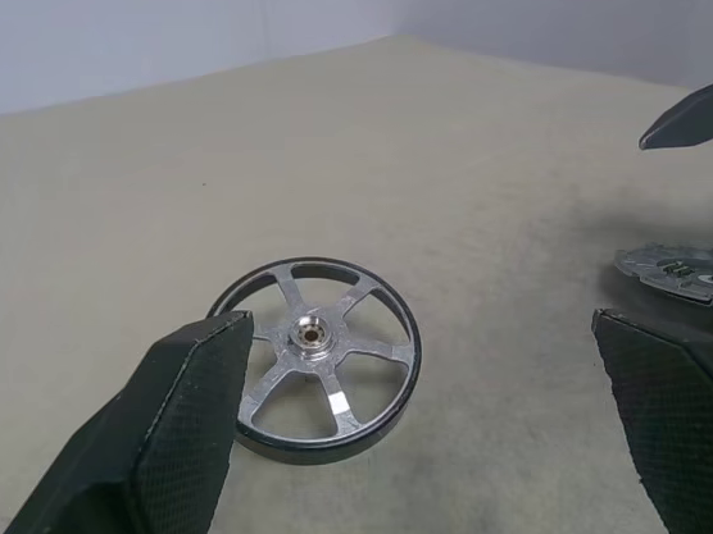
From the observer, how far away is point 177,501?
0.07 meters

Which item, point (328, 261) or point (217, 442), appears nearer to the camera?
point (217, 442)

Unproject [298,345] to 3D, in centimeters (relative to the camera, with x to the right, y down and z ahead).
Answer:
(-2.0, 2.7, 17.1)

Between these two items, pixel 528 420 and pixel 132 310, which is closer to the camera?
pixel 528 420

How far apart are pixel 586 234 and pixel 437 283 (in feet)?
0.32

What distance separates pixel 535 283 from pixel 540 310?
0.80 inches

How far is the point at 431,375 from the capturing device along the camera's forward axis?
7.61 inches

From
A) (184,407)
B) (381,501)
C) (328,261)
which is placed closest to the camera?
(184,407)

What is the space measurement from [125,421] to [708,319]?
22.6cm

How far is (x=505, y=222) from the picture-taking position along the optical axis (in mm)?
291

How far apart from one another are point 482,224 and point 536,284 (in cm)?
6.1

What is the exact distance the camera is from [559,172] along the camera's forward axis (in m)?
0.35

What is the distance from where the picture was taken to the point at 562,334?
0.691 feet

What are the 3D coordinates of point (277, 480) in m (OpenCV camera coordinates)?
(-0.025, 0.069, 0.159)

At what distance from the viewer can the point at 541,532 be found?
14.3 centimetres

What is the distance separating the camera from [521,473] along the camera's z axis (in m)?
0.16

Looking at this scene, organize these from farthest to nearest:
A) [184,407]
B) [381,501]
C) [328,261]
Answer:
1. [328,261]
2. [381,501]
3. [184,407]

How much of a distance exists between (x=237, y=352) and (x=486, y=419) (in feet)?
0.37

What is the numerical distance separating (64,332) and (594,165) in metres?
0.34

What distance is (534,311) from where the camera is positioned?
223mm

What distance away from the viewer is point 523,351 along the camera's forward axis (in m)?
0.20

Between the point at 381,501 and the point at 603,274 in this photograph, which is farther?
the point at 603,274

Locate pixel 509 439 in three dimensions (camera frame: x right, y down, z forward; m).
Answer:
(0.052, 0.059, 0.169)
